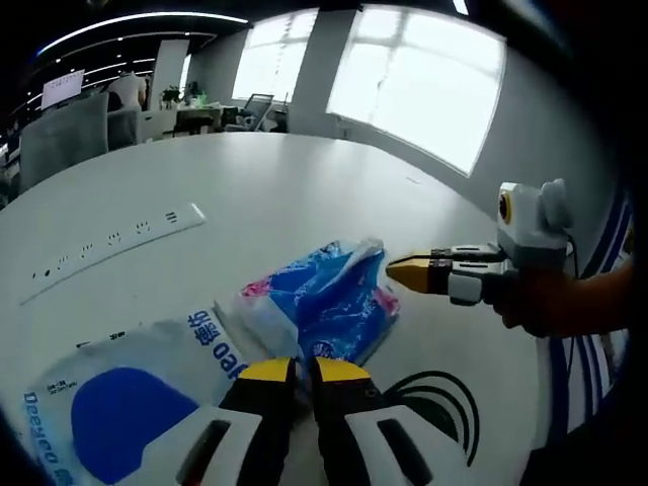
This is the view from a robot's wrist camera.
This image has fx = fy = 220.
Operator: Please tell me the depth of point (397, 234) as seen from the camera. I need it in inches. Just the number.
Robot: 13.2
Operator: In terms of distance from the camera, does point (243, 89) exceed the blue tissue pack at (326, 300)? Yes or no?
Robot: yes
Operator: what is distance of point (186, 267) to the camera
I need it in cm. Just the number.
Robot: 18.9
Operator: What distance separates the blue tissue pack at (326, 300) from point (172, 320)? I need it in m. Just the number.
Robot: 0.119
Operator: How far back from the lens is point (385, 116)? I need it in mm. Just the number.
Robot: 1805
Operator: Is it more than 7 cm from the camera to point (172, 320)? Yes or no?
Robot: yes
